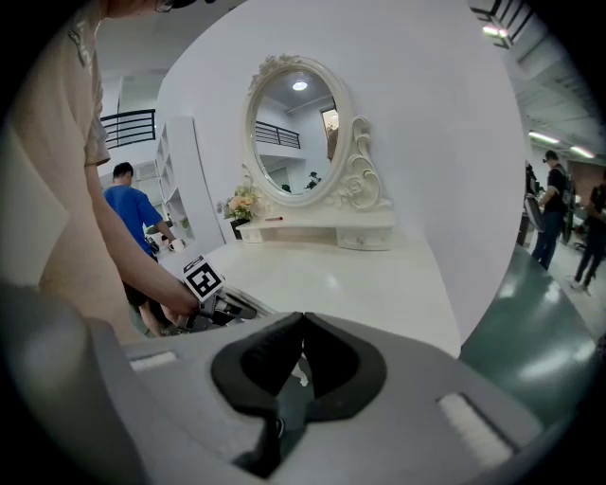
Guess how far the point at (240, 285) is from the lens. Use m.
0.39 meters
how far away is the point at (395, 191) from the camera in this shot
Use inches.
17 inches
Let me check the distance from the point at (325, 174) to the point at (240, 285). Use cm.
51 centimeters
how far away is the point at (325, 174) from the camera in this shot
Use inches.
21 inches
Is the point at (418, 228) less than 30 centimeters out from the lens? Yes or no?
no
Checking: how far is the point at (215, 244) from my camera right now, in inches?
49 inches
